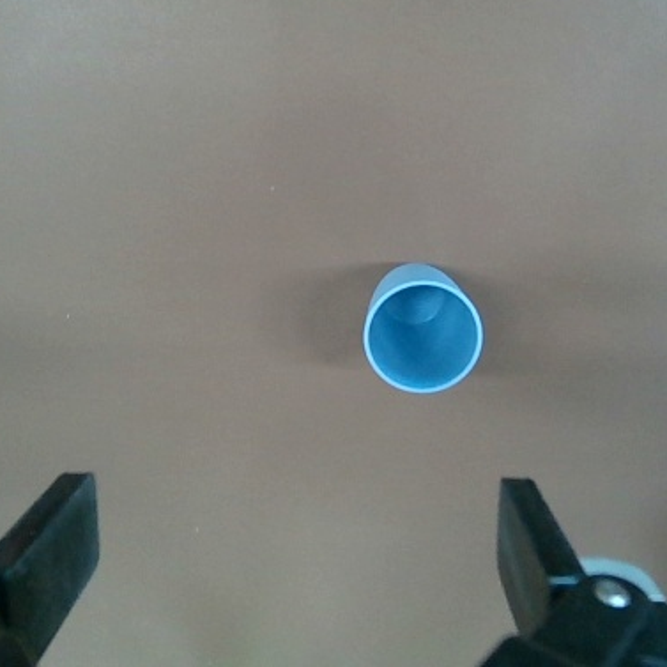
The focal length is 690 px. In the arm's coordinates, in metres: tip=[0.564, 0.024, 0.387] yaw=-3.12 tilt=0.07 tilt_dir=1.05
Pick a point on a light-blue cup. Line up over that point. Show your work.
Light-blue cup: pixel (421, 326)
Where the gripper would land: (348, 235)
Gap right in the picture ≈ 0.058 m
Gap up in the picture ≈ -0.073 m
Picture right, in the arm's axes = (cos(yaw), sin(yaw)) = (cos(-3.12), sin(-3.12)) = (-1.000, -0.022)
Picture up, in the arm's axes = (-sin(yaw), cos(yaw)) = (0.022, -1.000)
Move = gap right · picture right + gap up · picture up = 0.058 · (-1.000, -0.022) + (-0.073) · (0.022, -1.000) = (-0.060, 0.072) m
Target = tip + move = (0.564, 0.024) + (-0.060, 0.072) = (0.504, 0.096) m
Distance to move = √((-0.060)² + 0.072²) = 0.094 m
Already lined up (within 0.02 m)? 0.094 ≥ 0.02, so no
